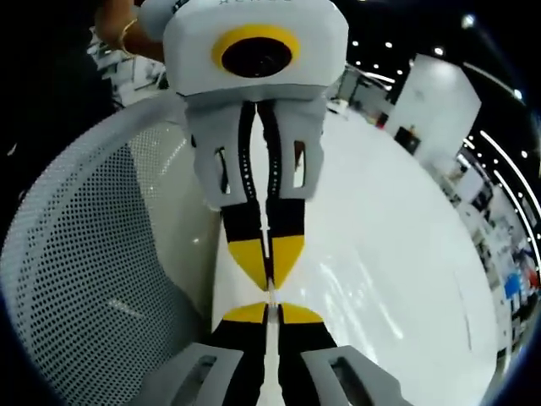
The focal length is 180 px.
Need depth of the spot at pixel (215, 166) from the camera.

Along the camera's viewing axis, the spot at pixel (215, 166) is 9.8 centimetres out.

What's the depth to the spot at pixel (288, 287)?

The distance from the camera to the spot at pixel (288, 287) is 18.7 centimetres.

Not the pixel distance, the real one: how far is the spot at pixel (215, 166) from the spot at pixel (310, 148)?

Measured in 3D, the distance from the spot at pixel (215, 166) to the spot at pixel (310, 148) is 5.6 centimetres.

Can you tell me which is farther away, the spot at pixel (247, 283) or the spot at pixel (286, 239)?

Of the pair the spot at pixel (247, 283) and the spot at pixel (286, 239), the one farther out is the spot at pixel (247, 283).

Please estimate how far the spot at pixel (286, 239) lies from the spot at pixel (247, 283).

The spot at pixel (286, 239) and the spot at pixel (247, 283) are 9.5 centimetres apart.

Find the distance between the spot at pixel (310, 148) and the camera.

The spot at pixel (310, 148) appears at a camera distance of 9.6 centimetres.

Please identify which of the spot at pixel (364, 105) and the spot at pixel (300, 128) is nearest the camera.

The nearer to the camera, of the spot at pixel (364, 105) and the spot at pixel (300, 128), is the spot at pixel (300, 128).

